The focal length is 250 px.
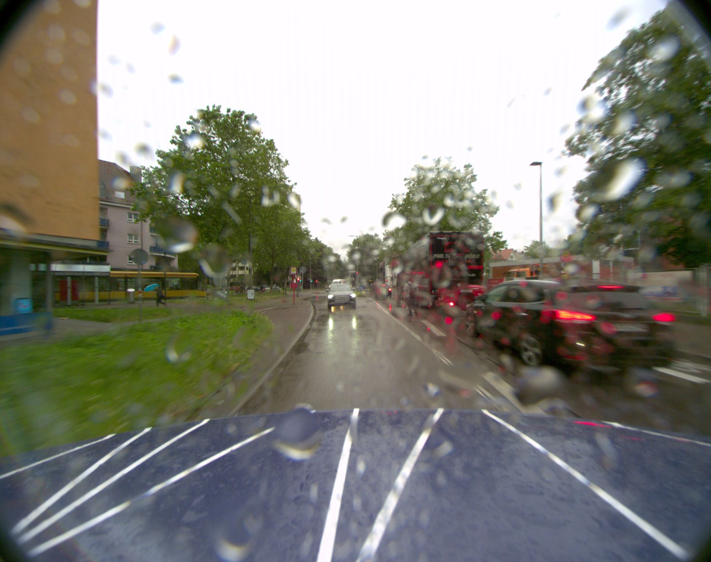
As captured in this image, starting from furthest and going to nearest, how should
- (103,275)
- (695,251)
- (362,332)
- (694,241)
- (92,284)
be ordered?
(92,284), (103,275), (694,241), (695,251), (362,332)

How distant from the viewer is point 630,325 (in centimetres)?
360

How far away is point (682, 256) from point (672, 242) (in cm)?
192

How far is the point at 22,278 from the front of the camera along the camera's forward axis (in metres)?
7.48

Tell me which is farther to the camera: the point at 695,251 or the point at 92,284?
the point at 92,284

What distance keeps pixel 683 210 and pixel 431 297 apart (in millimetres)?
9143

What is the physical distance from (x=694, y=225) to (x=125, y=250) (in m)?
48.9

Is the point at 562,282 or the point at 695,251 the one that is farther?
the point at 562,282

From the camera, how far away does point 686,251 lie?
10.2 m

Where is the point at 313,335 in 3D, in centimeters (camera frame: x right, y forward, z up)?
(-143, 834, -172)

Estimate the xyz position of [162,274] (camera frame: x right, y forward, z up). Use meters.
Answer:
(-18.81, 24.20, 0.91)

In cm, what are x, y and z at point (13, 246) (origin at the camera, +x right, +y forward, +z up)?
(-888, 646, 97)

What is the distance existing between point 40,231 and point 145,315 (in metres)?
5.42

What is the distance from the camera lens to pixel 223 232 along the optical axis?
20.8 metres

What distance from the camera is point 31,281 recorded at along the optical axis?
25.3 feet

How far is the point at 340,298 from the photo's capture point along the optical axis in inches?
615

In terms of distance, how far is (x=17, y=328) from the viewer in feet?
23.2

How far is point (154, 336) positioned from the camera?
282 inches

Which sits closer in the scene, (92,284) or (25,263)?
(25,263)

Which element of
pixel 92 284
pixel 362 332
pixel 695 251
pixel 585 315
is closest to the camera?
pixel 585 315

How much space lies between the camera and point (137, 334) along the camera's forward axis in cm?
684

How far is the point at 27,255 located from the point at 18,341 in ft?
8.08

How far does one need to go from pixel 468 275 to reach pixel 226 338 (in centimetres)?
985
